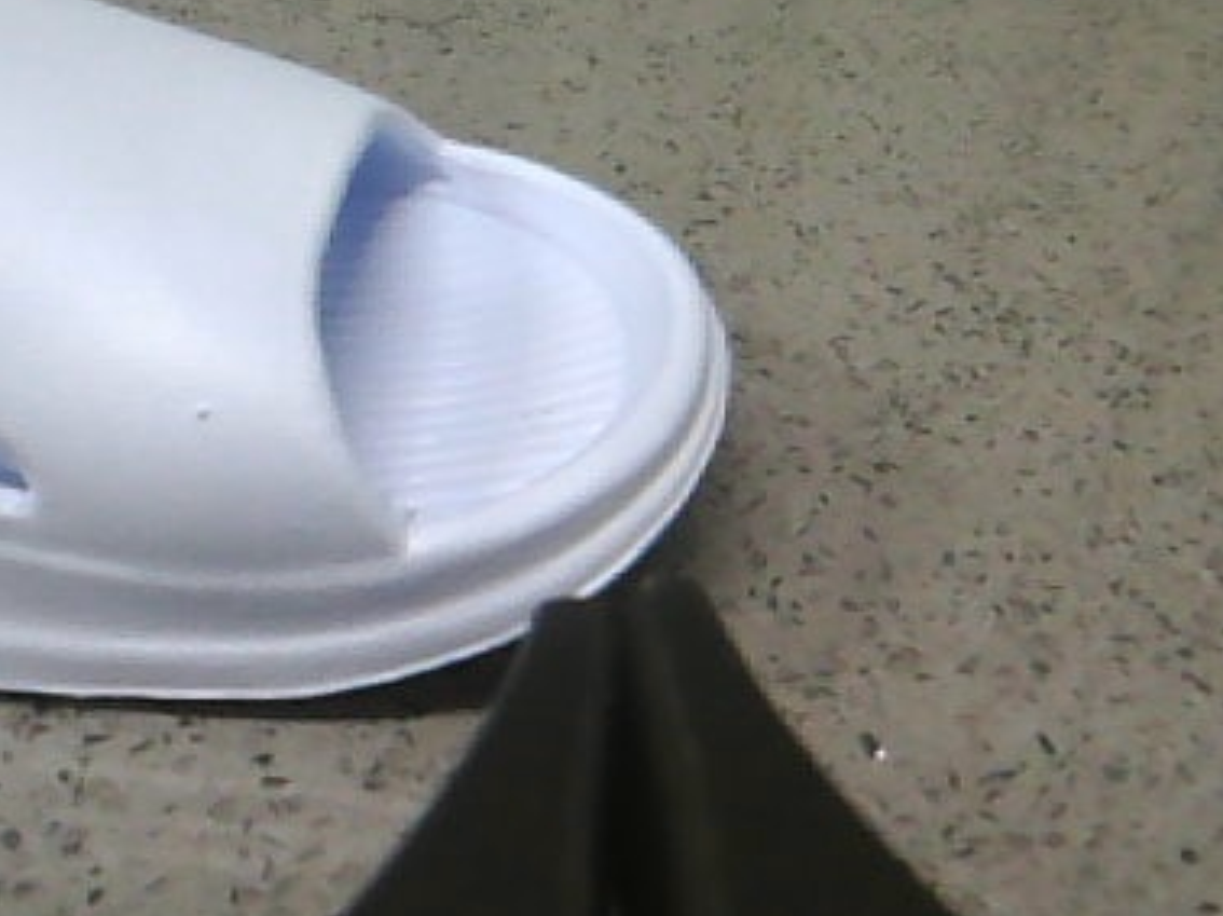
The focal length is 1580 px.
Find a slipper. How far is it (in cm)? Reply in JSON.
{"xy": [46, 341], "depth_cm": 16.0}
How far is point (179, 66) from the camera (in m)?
0.197
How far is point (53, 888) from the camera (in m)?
0.155
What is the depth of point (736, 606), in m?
0.195
